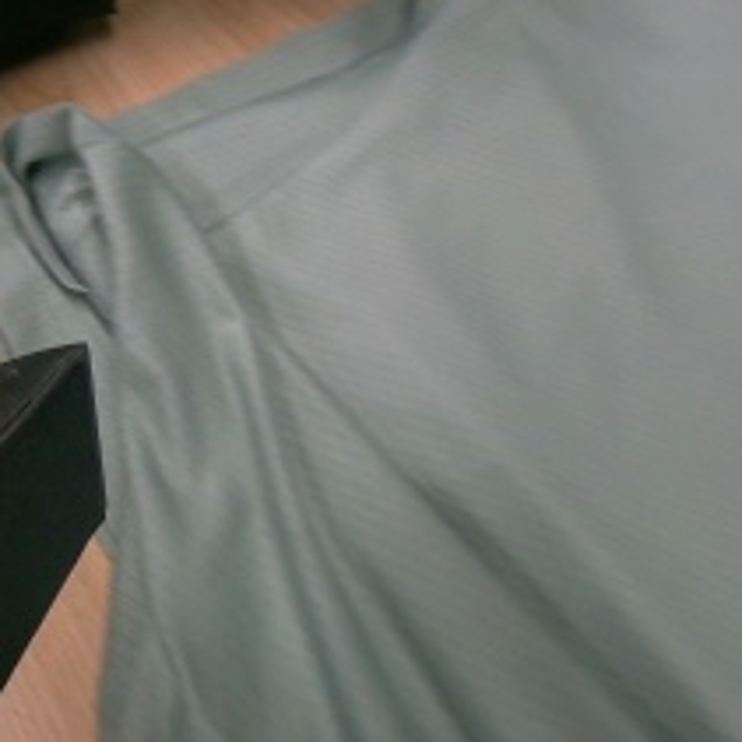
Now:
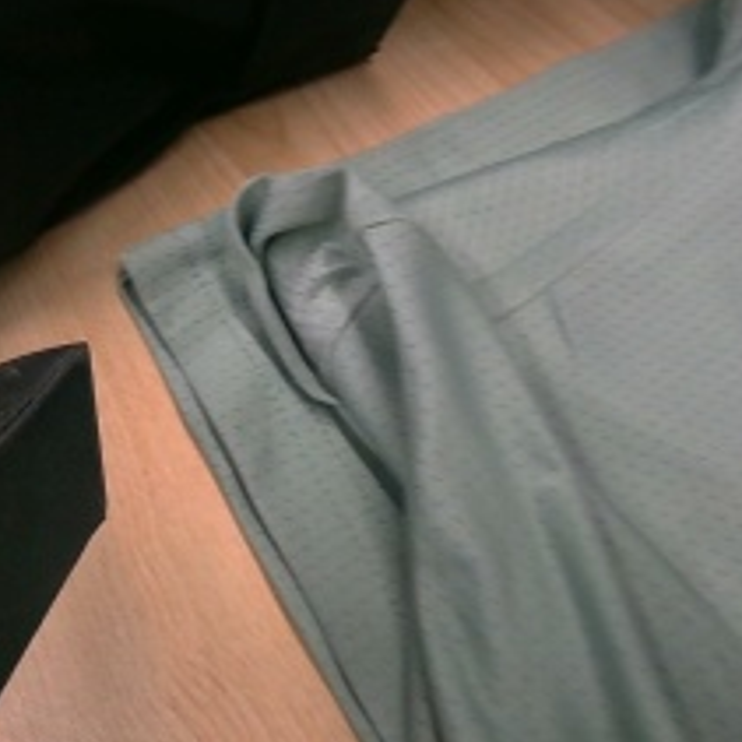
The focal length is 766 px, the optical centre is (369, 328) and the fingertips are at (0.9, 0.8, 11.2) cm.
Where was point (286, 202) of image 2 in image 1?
[36, 135]
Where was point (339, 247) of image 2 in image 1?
[79, 169]
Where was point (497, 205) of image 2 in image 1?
[224, 141]
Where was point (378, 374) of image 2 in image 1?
[106, 260]
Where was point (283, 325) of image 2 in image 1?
[45, 235]
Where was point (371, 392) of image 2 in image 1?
[103, 274]
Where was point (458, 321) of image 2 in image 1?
[161, 213]
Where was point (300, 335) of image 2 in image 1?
[57, 241]
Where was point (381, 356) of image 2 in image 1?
[108, 246]
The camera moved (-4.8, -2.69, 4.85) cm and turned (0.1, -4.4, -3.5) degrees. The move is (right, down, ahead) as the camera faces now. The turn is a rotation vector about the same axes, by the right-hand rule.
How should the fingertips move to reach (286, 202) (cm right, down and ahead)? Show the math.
Same point in image 1: (36, 135)
Lens distortion: small
Without the rotation = (36, 135) rotated by (-0.1, 4.4, 3.5) degrees = (116, 124)
Disparity in x = 116 - 286 = -170 px
Pixels from centre = 116 - 369 = -253 px
Depth = (focal length * move right - pixels from centre * move ahead) / disparity = (766 * (-4.8) - (-253) * 4.85) / (-170) = (-3676.8 - (-1227.05)) / (-170) = -2449.75 / (-170) = 14.4 cm
Right of the camera = (x - centre x) * depth / focal length = (286 - 369) * 14.4 / 766 = -1.6 cm
Down from the camera = (y - centre y) * depth / focal length = (202 - 328) * 14.4 / 766 = -2.4 cm
Offset = (right, down, depth) - fingertips = (-1.6, -2.4, 14.4) - (0.9, 0.8, 11.2) = (-2.5, -3.2, 3.2) cm
Between the fingers? no
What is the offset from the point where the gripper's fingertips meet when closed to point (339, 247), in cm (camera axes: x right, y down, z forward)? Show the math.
Same point in image 1: (79, 169)
Lens distortion: small
Without the rotation = (79, 169) rotated by (-0.1, 4.4, 3.5) degrees = (154, 159)
Disparity in x = 154 - 339 = -185 px
Pixels from centre = 154 - 369 = -215 px
Depth = (focal length * move right - pixels from centre * move ahead) / disparity = (766 * (-4.8) - (-215) * 4.85) / (-185) = (-3676.8 - (-1042.75)) / (-185) = -2634.05 / (-185) = 14.2 cm
Right of the camera = (x - centre x) * depth / focal length = (339 - 369) * 14.2 / 766 = -0.6 cm
Down from the camera = (y - centre y) * depth / focal length = (247 - 328) * 14.2 / 766 = -1.5 cm
Offset = (right, down, depth) - fingertips = (-0.6, -1.5, 14.2) - (0.9, 0.8, 11.2) = (-1.5, -2.3, 3.0) cm
Between the fingers? no
